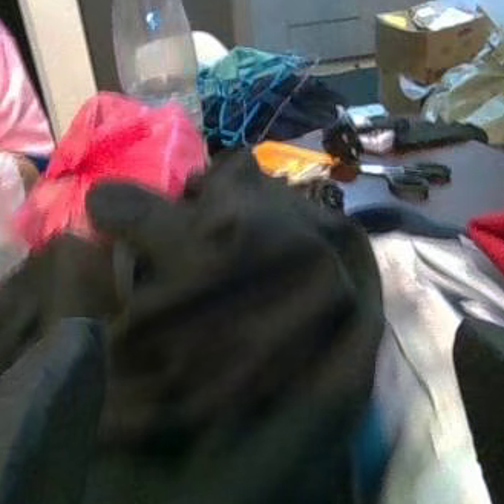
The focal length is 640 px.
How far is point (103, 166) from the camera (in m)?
0.472
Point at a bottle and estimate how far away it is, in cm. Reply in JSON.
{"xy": [152, 34], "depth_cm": 58.5}
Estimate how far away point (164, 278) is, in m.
0.225
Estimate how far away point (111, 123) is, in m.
0.514
